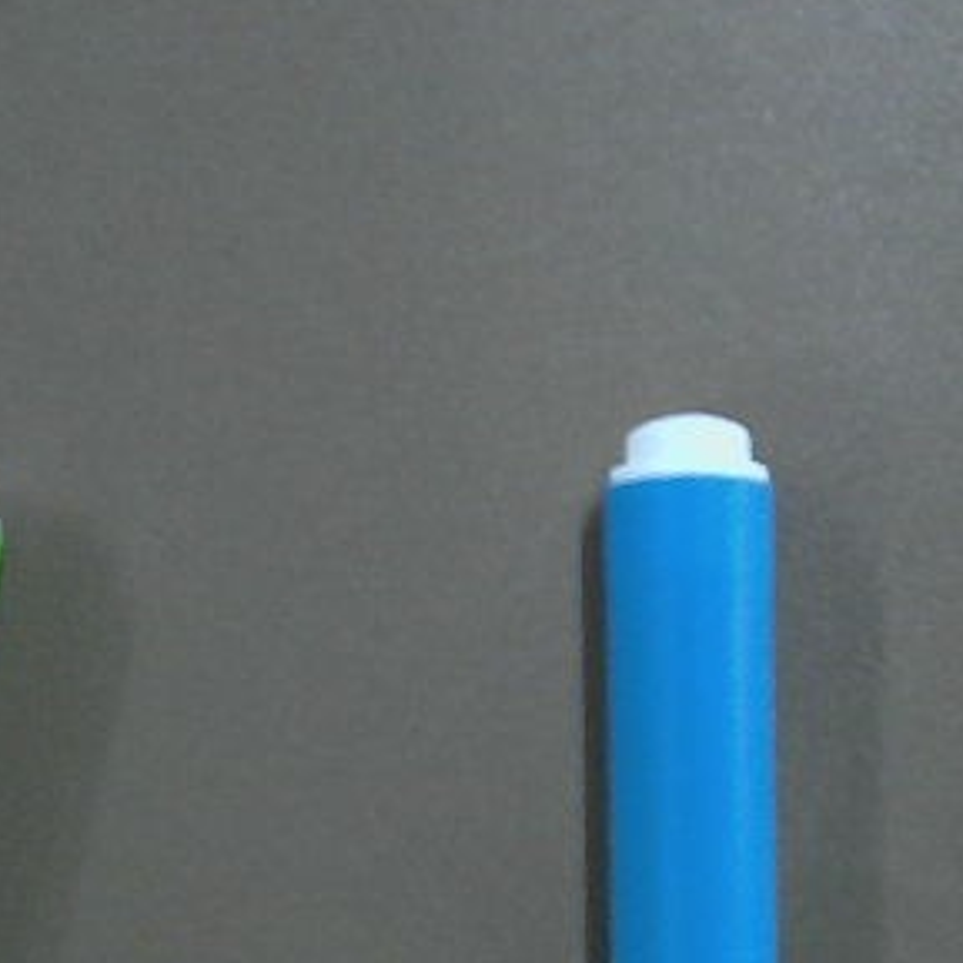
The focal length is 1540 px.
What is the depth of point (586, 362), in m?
0.156
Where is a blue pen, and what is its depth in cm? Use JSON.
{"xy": [690, 663], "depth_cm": 14.2}
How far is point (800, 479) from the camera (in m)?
0.156
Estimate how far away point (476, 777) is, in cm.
15.4
